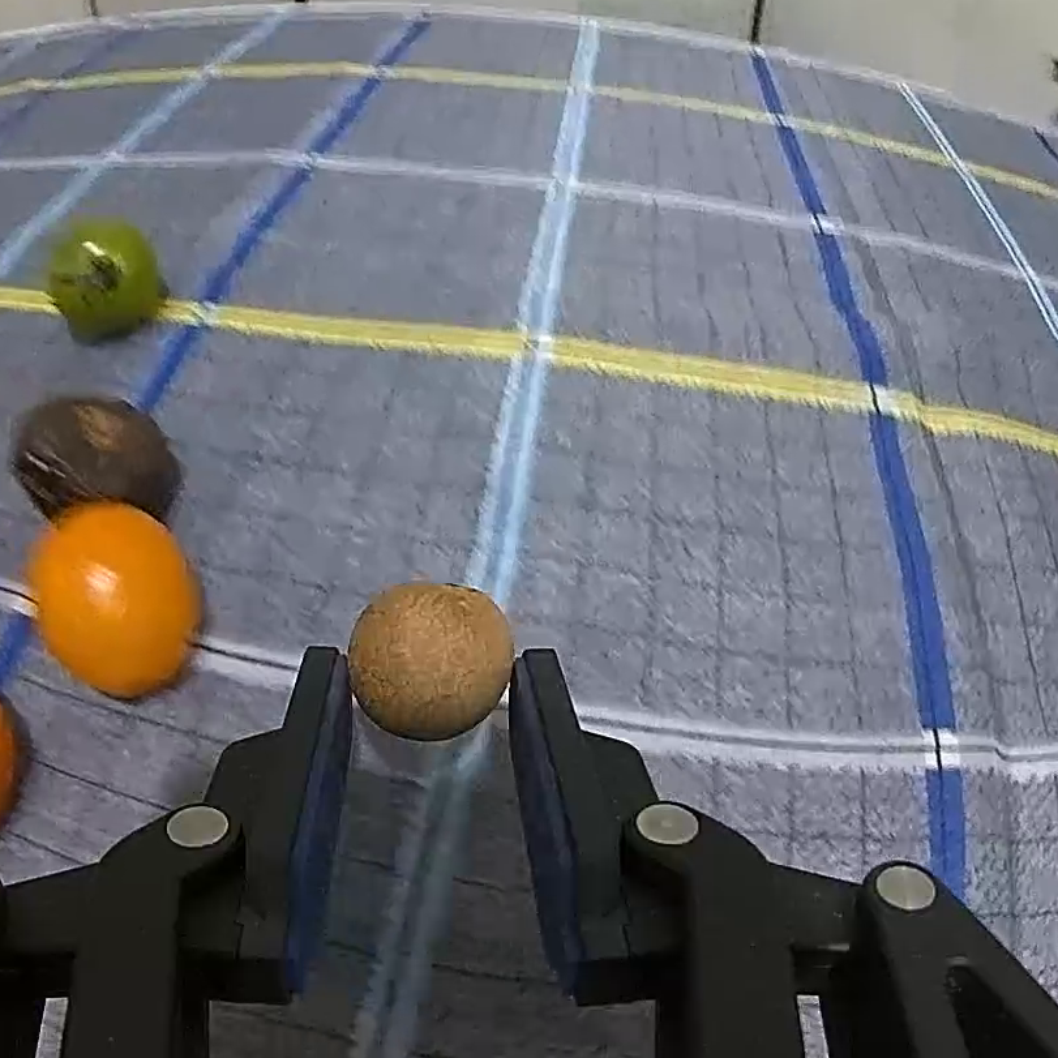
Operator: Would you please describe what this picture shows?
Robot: A black gripper holds a round, light brown object above a grey cloth with blue, yellow and white stripes, with green, dark brown and orange round objects lying to the left.
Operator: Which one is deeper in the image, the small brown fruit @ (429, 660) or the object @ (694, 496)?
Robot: object @ (694, 496)
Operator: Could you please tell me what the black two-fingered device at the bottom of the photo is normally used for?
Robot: It is normally used for grasping and holding objects.
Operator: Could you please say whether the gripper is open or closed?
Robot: The gripper is partly open, with its fingers closed around a round brown object.
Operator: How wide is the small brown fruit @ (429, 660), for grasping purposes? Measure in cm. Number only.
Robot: 2.4
